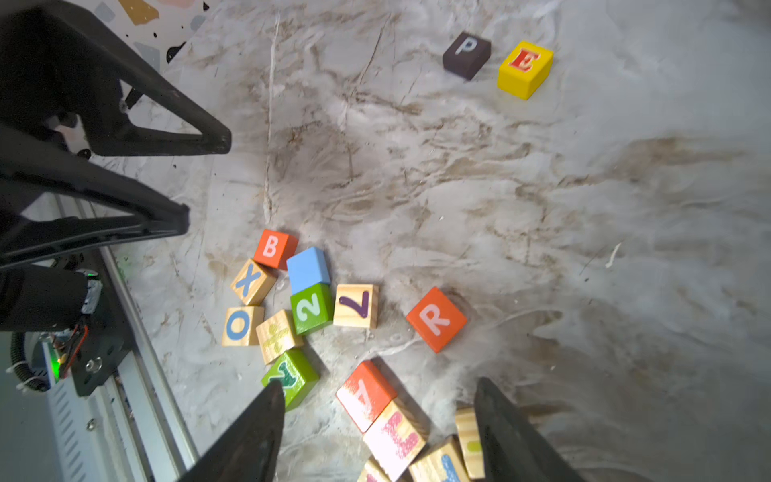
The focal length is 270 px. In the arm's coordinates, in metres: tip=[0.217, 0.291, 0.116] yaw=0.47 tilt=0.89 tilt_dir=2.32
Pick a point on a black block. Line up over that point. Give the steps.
Black block: pixel (467, 54)
Spot straight below the gripper: (428, 375)
Error right in the picture ~ 0.051 m
Error up in the picture ~ 0.238 m
Picture right, in the arm's axes = (cos(yaw), sin(yaw)) = (cos(0.47), sin(0.47)) = (0.892, 0.453)
Picture up, in the arm's axes = (-sin(yaw), cos(yaw)) = (-0.453, 0.892)
Move = error right * picture right + error up * picture up = 0.051 * (0.892, 0.453) + 0.238 * (-0.453, 0.892) = (-0.062, 0.235) m
Goal = tip + move = (0.217, 0.291) + (-0.062, 0.235) = (0.155, 0.526) m
Length of the move = sqrt((-0.062)**2 + 0.235**2) = 0.243 m
Lined up already (within 0.02 m)? 0.243 >= 0.02, so no
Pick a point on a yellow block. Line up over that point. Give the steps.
Yellow block: pixel (464, 415)
Spot straight below the gripper: (428, 375)
Error right in the picture ~ 0.022 m
Error up in the picture ~ -0.019 m
Picture right, in the arm's axes = (cos(yaw), sin(yaw)) = (cos(0.47), sin(0.47)) = (0.892, 0.453)
Picture up, in the arm's axes = (-sin(yaw), cos(yaw)) = (-0.453, 0.892)
Move = error right * picture right + error up * picture up = 0.022 * (0.892, 0.453) + (-0.019) * (-0.453, 0.892) = (0.028, -0.007) m
Goal = tip + move = (0.217, 0.291) + (0.028, -0.007) = (0.245, 0.284) m
Length of the move = sqrt(0.028**2 + (-0.007)**2) = 0.029 m
Lined up already (within 0.02 m)? 0.029 >= 0.02, so no
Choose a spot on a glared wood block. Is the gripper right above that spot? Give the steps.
Glared wood block: pixel (357, 297)
Spot straight below the gripper: (428, 375)
Error right in the picture ~ -0.048 m
Error up in the picture ~ 0.049 m
Picture right, in the arm's axes = (cos(yaw), sin(yaw)) = (cos(0.47), sin(0.47)) = (0.892, 0.453)
Picture up, in the arm's axes = (-sin(yaw), cos(yaw)) = (-0.453, 0.892)
Move = error right * picture right + error up * picture up = -0.048 * (0.892, 0.453) + 0.049 * (-0.453, 0.892) = (-0.065, 0.022) m
Goal = tip + move = (0.217, 0.291) + (-0.065, 0.022) = (0.152, 0.313) m
Length of the move = sqrt((-0.065)**2 + 0.022**2) = 0.069 m
Lined up (within 0.02 m)? 0.069 >= 0.02, so no
